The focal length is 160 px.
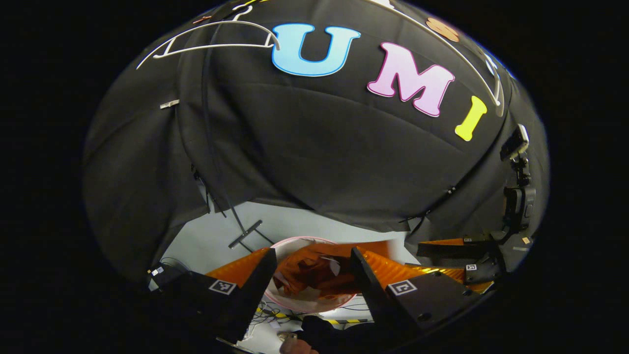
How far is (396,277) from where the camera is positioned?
0.239ft

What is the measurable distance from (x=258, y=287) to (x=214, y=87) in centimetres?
80.5

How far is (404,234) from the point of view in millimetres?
1084

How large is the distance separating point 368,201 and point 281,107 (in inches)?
30.40

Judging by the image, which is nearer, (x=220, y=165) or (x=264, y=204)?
(x=220, y=165)

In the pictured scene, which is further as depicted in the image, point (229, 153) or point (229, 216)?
point (229, 216)

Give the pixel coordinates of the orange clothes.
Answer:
(314,273)

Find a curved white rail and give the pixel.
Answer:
(462, 54)

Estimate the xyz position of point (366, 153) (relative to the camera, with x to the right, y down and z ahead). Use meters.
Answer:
(0.241, -0.137, 0.679)

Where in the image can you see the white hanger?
[223, 41]

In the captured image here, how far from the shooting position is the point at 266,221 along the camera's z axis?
111.5 centimetres

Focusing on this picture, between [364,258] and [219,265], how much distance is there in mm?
1177

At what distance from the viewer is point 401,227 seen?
3.598 feet

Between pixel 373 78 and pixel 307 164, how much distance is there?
0.55 meters

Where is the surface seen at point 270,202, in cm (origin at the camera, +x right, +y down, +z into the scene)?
(-34.4, 19.8, 118.7)

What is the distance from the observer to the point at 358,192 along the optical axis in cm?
89.0

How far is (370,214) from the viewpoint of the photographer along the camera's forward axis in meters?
1.04

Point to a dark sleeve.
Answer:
(324,334)

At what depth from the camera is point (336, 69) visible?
16.70 inches

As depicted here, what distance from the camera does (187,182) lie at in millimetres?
761

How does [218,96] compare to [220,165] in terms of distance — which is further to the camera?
[220,165]
